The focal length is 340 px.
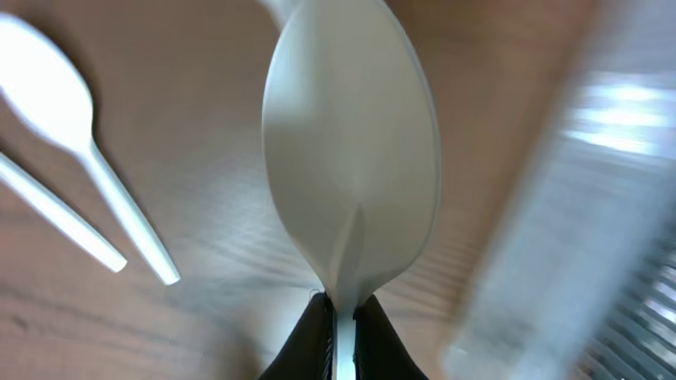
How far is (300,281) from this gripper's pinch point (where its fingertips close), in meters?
0.148

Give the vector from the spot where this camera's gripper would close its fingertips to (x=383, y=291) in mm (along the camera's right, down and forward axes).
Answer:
(32, 39, 150)

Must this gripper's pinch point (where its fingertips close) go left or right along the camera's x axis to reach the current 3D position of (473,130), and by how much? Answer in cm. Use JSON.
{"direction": "right", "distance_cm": 8.6}

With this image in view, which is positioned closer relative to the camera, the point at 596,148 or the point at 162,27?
the point at 162,27

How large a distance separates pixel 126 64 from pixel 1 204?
11.8 centimetres

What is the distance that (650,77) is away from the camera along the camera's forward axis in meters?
0.216

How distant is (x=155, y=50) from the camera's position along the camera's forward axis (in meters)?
0.192

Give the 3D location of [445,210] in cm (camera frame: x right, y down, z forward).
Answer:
(7.1, 1.4, 23.2)

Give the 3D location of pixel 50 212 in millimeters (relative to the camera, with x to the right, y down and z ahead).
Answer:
(-180, 14, 210)

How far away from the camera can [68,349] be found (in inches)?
9.39

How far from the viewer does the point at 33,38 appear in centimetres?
17.9

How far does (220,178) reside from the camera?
21.4 centimetres

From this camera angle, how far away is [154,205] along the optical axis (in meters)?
0.216

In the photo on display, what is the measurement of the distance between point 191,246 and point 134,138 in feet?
0.247

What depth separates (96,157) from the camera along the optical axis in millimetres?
204

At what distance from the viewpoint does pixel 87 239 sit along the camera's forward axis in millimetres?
217

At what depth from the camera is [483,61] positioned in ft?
0.682

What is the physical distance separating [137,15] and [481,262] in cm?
26.5

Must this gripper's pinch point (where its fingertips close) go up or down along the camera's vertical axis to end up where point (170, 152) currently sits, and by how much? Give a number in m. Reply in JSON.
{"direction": "up", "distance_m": 0.057}

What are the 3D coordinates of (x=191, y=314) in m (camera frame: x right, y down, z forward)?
(-0.104, 0.086, 0.238)

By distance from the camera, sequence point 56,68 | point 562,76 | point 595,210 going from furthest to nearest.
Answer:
point 595,210, point 562,76, point 56,68

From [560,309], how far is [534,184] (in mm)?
107

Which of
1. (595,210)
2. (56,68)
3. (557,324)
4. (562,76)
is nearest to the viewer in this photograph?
(56,68)

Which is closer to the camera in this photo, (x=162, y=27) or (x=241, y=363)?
(x=162, y=27)

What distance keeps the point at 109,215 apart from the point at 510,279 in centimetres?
27.7

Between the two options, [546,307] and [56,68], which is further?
[546,307]

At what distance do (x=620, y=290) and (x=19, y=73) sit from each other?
0.410m
